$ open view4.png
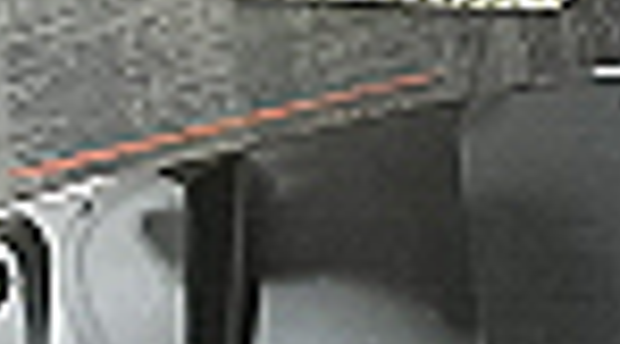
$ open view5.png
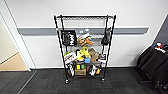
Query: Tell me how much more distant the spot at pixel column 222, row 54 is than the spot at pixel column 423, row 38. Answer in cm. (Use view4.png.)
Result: Roughly 13.5 centimeters.
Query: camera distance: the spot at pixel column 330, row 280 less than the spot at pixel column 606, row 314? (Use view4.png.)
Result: No.
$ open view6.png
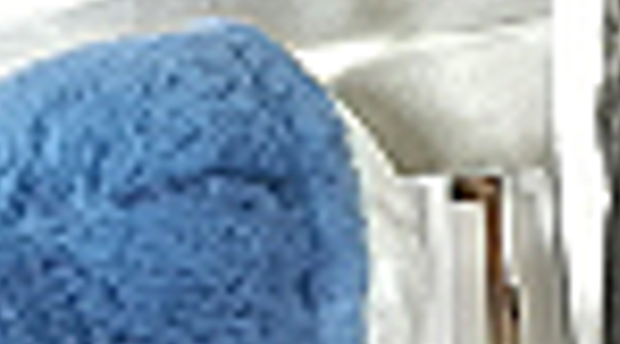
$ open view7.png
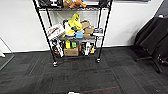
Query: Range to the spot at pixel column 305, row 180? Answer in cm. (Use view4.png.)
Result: Roughly 49.3 centimeters.
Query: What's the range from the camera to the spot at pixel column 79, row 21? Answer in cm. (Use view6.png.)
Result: Roughly 28.1 centimeters.
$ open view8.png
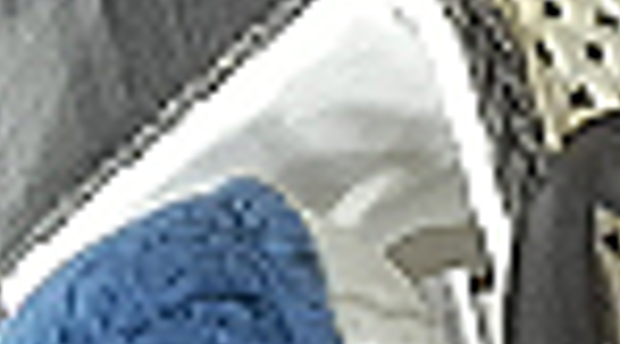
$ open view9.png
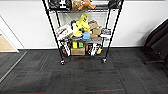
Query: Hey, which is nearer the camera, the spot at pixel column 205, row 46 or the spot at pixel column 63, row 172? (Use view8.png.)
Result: The spot at pixel column 205, row 46.
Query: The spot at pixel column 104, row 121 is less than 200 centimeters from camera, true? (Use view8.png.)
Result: Yes.
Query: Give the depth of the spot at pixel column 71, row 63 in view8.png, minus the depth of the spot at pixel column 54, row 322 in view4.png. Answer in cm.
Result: 59.7 centimeters.
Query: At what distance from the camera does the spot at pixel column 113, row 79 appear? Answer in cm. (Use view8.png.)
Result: Roughly 103.8 centimeters.
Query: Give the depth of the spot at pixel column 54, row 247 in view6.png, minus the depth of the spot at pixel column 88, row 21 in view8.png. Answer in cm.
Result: -92.8 centimeters.
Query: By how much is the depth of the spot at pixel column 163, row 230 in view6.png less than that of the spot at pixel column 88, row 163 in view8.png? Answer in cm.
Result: 98.1 centimeters.
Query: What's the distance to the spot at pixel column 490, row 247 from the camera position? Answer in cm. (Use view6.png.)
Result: Roughly 26.5 centimeters.
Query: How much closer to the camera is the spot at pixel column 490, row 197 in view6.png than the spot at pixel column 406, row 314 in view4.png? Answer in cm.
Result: 15.7 centimeters.
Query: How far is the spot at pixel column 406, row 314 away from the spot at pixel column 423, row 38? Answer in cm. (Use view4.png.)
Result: Roughly 34.0 centimeters.
